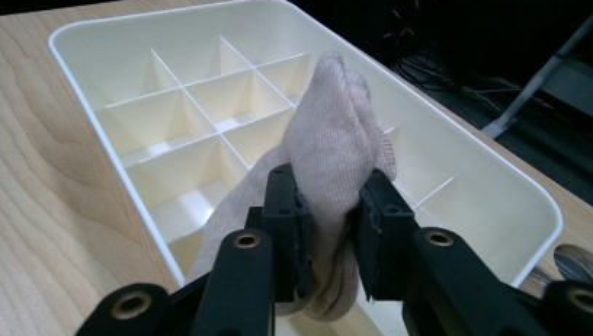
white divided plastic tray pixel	(x=82, y=48)
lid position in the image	Not visible.
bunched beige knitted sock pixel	(x=335, y=157)
